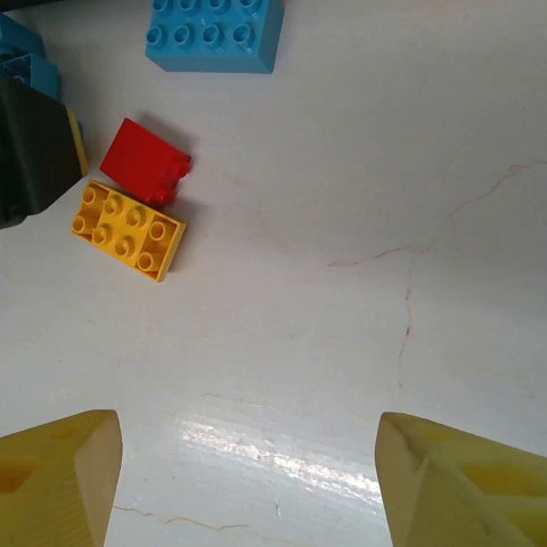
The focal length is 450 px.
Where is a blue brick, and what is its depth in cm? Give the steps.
Position in the image: (195, 34)
Edges: (147, 36), (278, 36)
Size in the image = 278 − 147 = 131 px
True size ≈ 6.5 cm
Depth = focal length × true size ÷ size in the image = 450 × 6.5 ÷ 131 = 22.3 cm
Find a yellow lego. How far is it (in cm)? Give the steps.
Position in the image: (137, 234)
Edges: (113, 256), (138, 203)
Size in the image = √((138 − 113)² + (256 − 203)²) = 59 px
True size ≈ 2.9 cm
Depth = focal length × true size ÷ size in the image = 450 × 2.9 ÷ 59 = 22.1 cm
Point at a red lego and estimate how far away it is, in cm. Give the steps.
Position in the image: (147, 165)
Edges: (111, 145), (175, 185)
Size in the image = √((175 − 111)² + (185 − 145)²) = 75 px
True size ≈ 4.1 cm
Depth = focal length × true size ÷ size in the image = 450 × 4.1 ÷ 75 = 24.6 cm
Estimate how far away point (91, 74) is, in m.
0.264
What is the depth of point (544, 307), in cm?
16.8
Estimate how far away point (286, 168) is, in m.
0.212
